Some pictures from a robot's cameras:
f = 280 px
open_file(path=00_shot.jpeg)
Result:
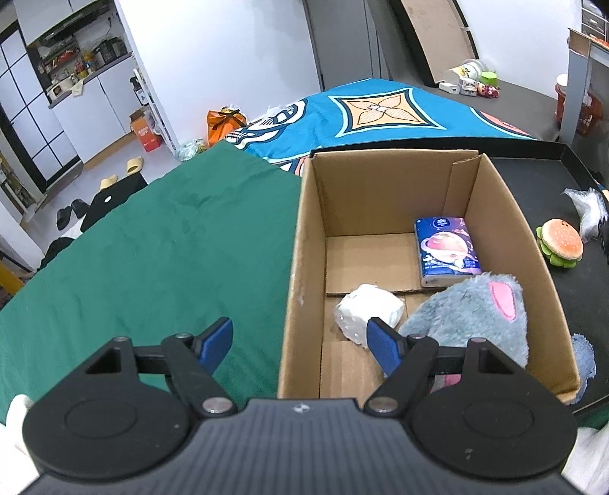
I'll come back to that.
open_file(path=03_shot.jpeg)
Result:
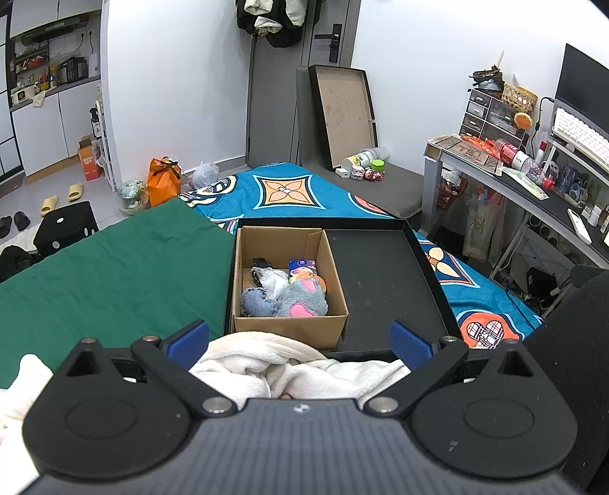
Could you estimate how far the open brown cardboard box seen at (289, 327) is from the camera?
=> approximately 13.8 inches
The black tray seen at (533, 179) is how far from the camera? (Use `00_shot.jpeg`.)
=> approximately 10.5 inches
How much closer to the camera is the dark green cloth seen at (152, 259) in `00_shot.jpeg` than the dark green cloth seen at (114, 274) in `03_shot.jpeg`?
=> 6.1 inches
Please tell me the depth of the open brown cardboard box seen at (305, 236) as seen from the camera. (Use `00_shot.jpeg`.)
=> approximately 6.5 inches
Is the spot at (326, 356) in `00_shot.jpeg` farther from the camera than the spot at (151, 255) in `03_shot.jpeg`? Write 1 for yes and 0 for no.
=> 0
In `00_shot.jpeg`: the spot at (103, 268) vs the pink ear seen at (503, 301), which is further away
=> the spot at (103, 268)
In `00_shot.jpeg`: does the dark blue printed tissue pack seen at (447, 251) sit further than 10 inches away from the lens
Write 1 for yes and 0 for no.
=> 0
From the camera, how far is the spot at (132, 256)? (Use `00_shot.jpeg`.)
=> approximately 13.6 inches
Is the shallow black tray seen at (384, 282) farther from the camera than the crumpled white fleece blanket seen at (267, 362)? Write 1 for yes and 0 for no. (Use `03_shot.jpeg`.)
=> 1
